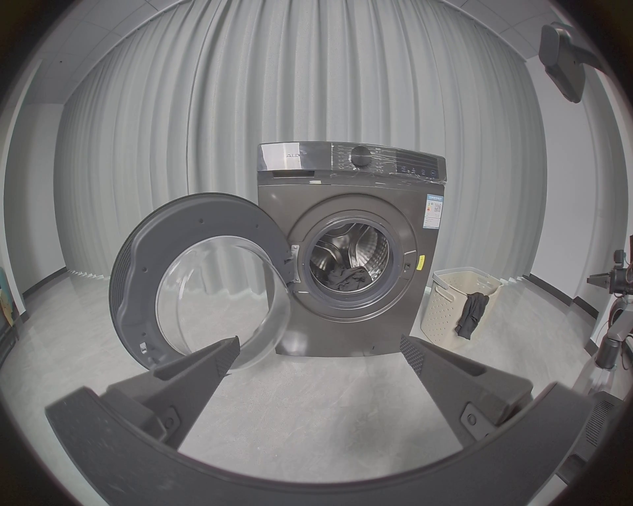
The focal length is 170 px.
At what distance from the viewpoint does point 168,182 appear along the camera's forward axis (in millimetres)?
883

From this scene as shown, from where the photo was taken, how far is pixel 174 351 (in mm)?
254

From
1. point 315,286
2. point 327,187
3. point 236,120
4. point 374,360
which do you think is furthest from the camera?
point 236,120

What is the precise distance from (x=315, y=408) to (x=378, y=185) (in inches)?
30.62

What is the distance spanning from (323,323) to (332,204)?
437 millimetres

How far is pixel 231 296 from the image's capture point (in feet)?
1.206

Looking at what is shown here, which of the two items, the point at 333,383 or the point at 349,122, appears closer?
the point at 333,383

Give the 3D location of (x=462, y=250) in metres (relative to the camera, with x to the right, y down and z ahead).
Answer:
(1.159, -0.013, 1.101)

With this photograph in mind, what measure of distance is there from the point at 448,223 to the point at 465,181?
1.139 feet

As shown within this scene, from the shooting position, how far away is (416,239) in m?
0.515

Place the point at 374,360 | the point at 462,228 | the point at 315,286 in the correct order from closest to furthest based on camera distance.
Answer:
the point at 315,286 < the point at 374,360 < the point at 462,228

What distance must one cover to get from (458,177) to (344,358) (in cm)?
134.0

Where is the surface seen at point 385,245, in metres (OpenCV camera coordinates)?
(0.246, -0.022, 0.584)

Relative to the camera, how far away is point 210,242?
0.299 meters

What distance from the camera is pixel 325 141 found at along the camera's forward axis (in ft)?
1.426

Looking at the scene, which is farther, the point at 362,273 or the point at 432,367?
the point at 362,273

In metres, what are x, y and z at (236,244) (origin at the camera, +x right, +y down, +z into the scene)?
(-0.171, -0.017, 0.346)

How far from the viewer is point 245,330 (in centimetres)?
41.7

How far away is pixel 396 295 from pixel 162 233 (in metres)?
0.688

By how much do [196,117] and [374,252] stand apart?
1316mm

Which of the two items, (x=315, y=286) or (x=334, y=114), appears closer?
(x=315, y=286)

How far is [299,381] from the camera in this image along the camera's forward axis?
589mm

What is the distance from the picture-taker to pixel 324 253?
84.8cm
